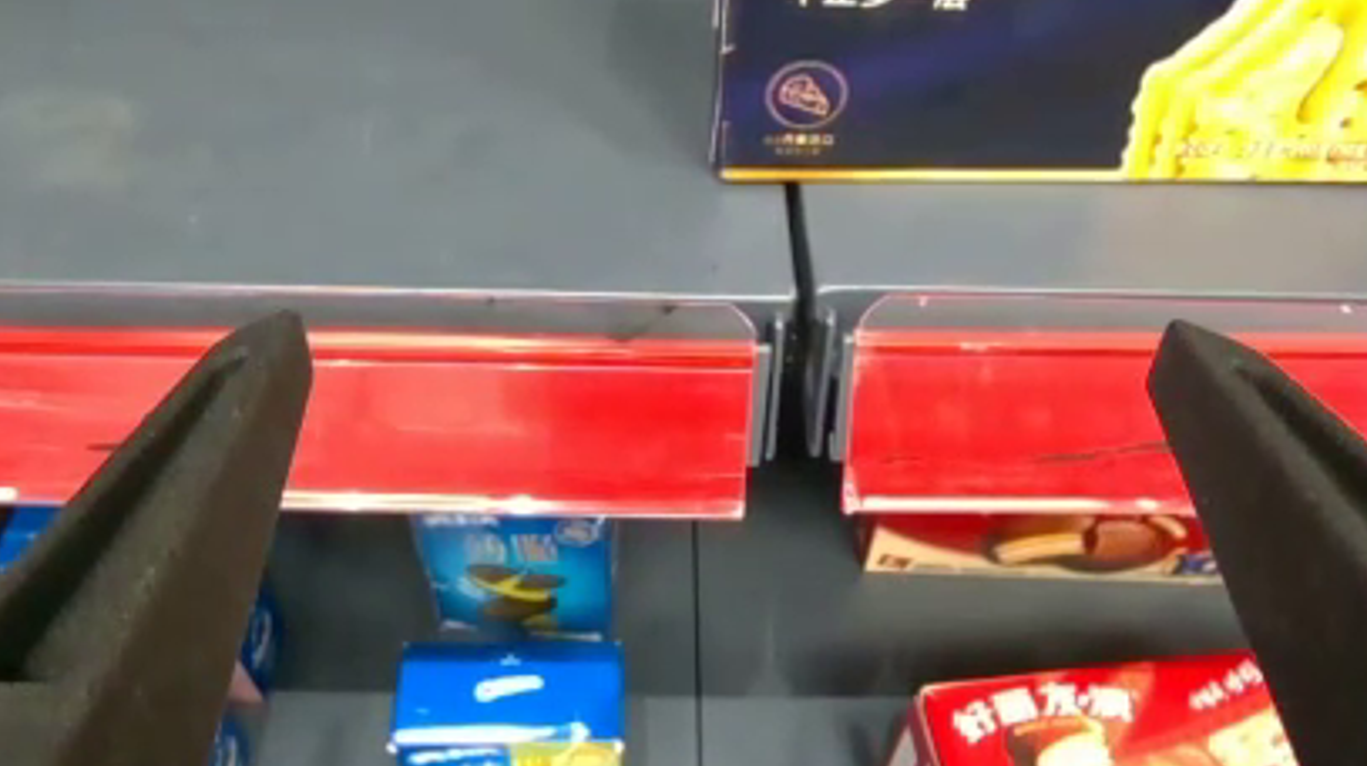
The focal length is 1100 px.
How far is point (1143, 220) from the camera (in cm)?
24.0
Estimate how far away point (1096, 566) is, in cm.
62.4
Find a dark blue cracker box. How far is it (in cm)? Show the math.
Pixel: (505, 727)
Edges: (391, 742), (623, 742)
Span in pixels = 623 - 391 = 232 px
Actual span ≈ 9.5 cm
Depth = focal length * actual span / span in pixels = 1100 * 9.5 / 232 = 45.0 cm
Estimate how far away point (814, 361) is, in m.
0.230
